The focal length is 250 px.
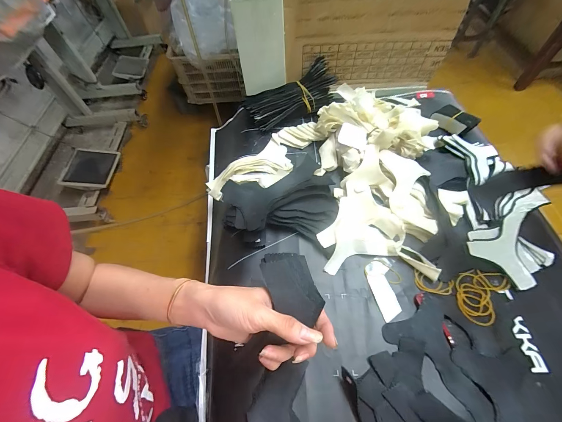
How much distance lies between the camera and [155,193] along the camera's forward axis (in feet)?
4.594

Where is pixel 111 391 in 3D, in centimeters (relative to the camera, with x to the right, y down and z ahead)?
(-14.6, 15.5, 21.3)

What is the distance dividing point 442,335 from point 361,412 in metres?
0.142

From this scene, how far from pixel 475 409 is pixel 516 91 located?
6.301 ft

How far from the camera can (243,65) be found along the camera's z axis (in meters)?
0.641

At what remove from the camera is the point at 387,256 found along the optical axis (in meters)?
0.384

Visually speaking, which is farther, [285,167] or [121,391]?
[285,167]

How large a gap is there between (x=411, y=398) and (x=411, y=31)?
0.637m

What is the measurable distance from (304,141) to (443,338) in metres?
0.403

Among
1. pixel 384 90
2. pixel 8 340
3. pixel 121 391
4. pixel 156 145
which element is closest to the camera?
pixel 8 340

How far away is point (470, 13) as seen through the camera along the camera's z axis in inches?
63.56

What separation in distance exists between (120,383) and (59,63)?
2043mm

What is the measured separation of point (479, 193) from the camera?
0.880ft

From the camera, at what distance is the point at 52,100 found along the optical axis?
1.363 meters

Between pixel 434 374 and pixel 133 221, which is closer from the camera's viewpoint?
pixel 434 374

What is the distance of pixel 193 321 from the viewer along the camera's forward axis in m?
0.264

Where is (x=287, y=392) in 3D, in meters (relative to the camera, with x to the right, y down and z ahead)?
(0.008, 0.219, 0.299)

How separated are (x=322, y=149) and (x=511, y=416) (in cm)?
45.6

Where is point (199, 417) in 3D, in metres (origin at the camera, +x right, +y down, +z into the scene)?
(-0.123, 0.310, 0.372)

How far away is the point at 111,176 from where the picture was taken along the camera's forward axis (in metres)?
1.329

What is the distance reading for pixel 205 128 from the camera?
1638mm

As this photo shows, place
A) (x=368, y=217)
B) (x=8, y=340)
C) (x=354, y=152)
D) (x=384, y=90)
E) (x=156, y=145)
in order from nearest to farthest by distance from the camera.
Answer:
(x=8, y=340) < (x=368, y=217) < (x=354, y=152) < (x=384, y=90) < (x=156, y=145)
